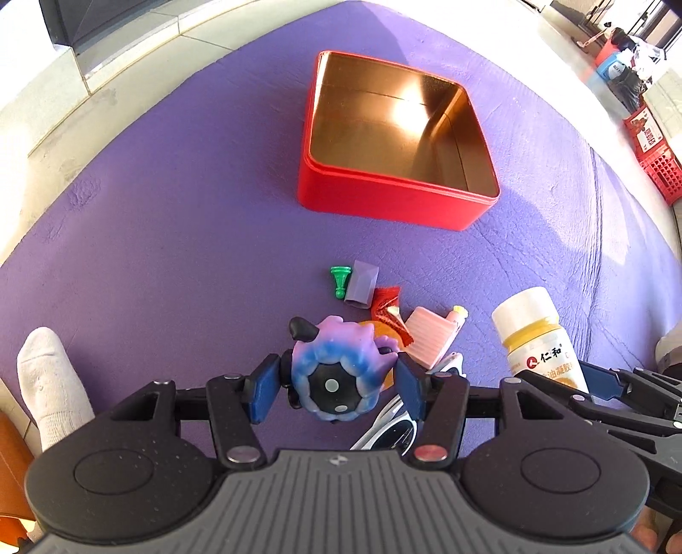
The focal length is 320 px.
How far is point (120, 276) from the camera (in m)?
0.23
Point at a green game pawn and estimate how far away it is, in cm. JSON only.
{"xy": [339, 279], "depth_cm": 25.5}
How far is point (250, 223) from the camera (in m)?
0.26
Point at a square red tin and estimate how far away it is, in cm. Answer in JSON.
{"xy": [383, 200], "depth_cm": 25.8}
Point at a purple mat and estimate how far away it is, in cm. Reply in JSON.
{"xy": [170, 222], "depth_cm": 24.9}
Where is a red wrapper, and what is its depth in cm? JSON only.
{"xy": [388, 305], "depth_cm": 24.3}
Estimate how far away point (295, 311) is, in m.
0.25
